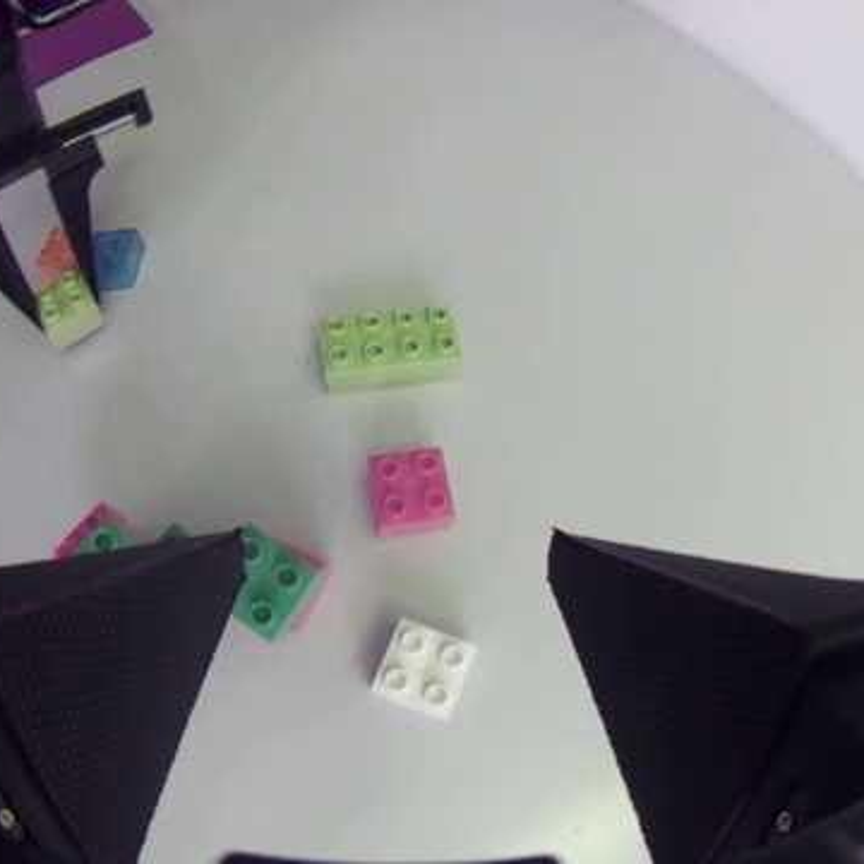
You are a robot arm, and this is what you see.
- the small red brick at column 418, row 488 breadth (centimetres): 3.3
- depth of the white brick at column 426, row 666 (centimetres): 18.7
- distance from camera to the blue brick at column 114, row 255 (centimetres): 26.9
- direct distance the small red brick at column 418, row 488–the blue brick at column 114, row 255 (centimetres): 21.2
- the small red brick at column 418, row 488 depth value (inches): 8.6
